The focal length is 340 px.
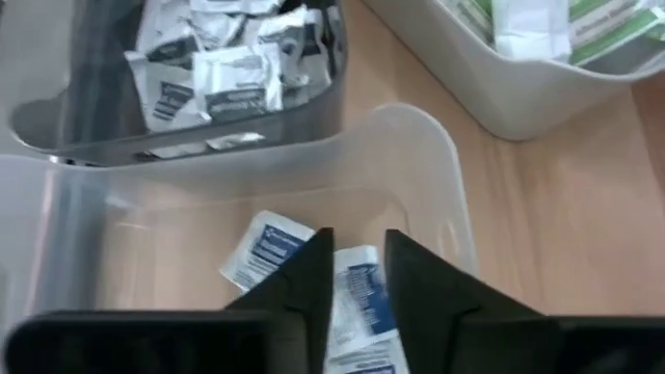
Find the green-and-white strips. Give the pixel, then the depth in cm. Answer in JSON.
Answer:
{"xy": [582, 26], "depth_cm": 16.3}

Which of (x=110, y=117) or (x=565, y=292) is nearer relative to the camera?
(x=565, y=292)

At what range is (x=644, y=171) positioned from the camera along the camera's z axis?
18.2 centimetres

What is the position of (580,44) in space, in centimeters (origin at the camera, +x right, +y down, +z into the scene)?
(12.1, -7.2, 16.4)

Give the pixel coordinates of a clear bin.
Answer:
(416, 177)

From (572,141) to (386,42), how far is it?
12.5cm

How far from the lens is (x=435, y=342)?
66 mm

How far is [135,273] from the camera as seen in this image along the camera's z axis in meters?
0.194

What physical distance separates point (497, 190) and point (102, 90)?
0.785 ft

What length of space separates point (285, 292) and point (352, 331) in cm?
12.0

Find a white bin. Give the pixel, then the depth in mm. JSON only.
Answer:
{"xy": [520, 83], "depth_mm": 146}

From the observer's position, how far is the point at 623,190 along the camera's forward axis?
7.11 inches

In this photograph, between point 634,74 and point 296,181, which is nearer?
point 634,74

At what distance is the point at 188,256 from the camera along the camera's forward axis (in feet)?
0.635

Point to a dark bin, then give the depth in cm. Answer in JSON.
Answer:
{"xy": [167, 115], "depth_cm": 19.6}

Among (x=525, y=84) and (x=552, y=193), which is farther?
(x=552, y=193)

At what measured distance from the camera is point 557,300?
0.171 m

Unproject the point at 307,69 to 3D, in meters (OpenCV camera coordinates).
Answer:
(-0.017, -0.072, 0.201)

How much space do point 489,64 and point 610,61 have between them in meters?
0.068

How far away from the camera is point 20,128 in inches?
6.39

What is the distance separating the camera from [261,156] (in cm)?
19.0
